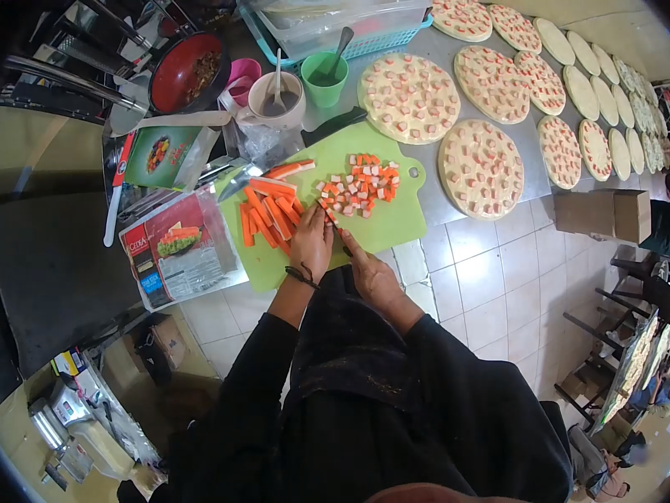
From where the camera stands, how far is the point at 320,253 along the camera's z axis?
1.293 feet

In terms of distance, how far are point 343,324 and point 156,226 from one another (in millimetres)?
500

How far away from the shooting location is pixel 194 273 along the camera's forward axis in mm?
434

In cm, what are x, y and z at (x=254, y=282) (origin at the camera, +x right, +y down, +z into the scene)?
(-15.5, 5.8, 47.7)

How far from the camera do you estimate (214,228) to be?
44.9 centimetres

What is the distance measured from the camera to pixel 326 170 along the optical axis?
0.440m

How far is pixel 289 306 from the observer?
0.374 m

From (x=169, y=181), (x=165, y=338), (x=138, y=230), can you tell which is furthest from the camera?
(x=165, y=338)

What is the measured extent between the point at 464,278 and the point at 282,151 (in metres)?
1.153

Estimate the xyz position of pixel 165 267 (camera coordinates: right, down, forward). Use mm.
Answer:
(-335, 28, 429)

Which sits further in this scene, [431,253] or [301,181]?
[431,253]

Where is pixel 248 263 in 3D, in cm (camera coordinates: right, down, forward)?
(-16.5, 2.1, 47.0)

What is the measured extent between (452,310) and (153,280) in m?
1.341

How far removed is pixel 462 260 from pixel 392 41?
1.123 metres

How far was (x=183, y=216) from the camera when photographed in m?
0.421

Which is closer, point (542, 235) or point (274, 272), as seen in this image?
point (274, 272)

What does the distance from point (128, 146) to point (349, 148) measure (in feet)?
1.446

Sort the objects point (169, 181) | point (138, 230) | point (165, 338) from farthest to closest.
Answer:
point (165, 338)
point (138, 230)
point (169, 181)

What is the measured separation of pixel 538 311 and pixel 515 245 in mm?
548

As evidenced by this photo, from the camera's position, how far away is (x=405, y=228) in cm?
46.0

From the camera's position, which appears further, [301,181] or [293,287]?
[301,181]

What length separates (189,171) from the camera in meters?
0.338

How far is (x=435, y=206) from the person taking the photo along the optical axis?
3.948ft
